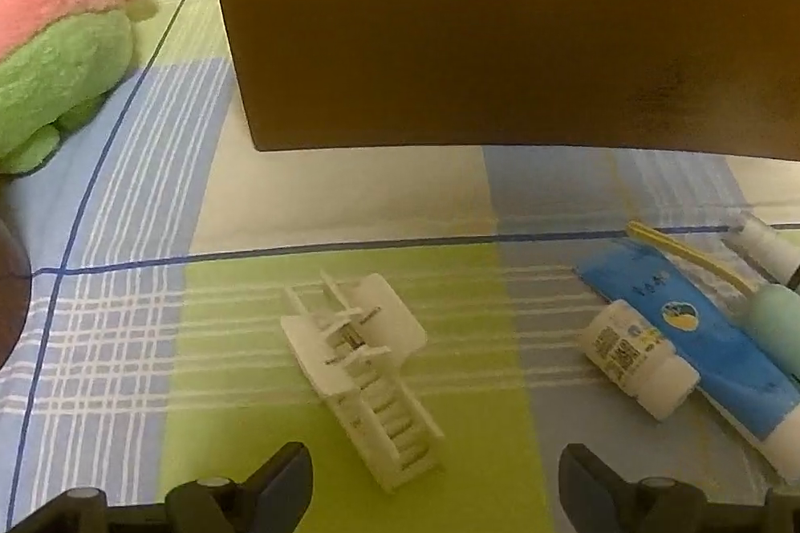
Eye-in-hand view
- Held up as a printed transparency and seen from its printed side, which side of the blue tube would the small white bottle at column 627, row 348 be on, right or left?
- left
- Is the x-value of the small white bottle at column 627, row 348 larger than that of the blue tube in the image?
- no
